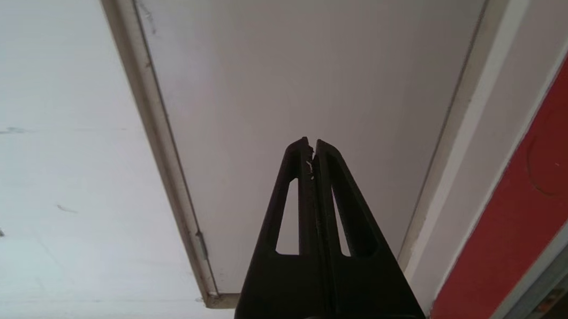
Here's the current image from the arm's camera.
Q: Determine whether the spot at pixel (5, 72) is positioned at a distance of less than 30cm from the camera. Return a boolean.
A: false
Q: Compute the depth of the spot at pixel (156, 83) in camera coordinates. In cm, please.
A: Looks like 57.6cm.
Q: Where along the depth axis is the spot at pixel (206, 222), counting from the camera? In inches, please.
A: Looks like 31.6in.
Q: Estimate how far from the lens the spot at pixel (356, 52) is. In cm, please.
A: 55.3cm, roughly.
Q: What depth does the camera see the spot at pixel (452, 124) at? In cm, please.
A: Its depth is about 64.4cm.
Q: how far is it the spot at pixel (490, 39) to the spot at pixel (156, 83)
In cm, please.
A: Straight line: 53.6cm.
